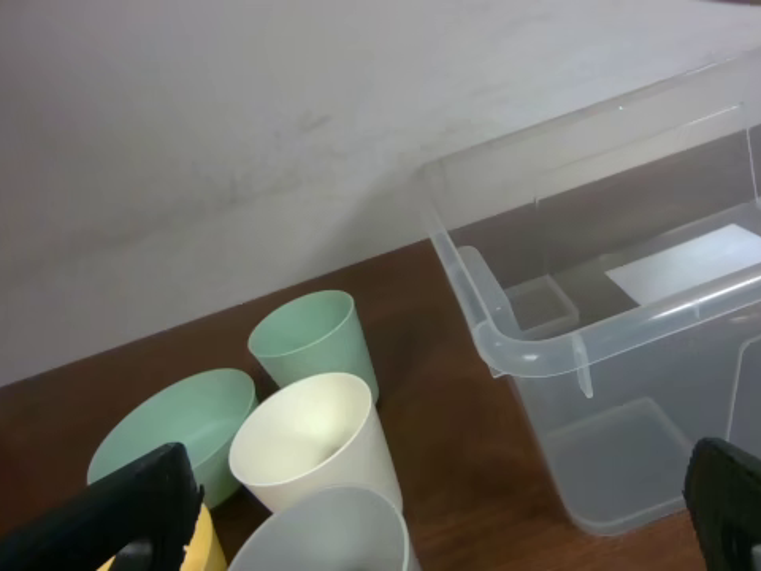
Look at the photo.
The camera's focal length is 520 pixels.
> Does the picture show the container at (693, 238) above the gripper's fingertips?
yes
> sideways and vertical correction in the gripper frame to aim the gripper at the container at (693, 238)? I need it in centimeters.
right: 21.6 centimeters and down: 8.8 centimeters
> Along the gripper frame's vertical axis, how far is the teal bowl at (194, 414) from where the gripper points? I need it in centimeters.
down: 20.3 centimeters
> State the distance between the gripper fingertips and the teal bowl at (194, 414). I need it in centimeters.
38.5 centimeters
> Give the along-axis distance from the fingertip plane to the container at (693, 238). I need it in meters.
0.353 meters
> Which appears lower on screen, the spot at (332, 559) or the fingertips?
the spot at (332, 559)
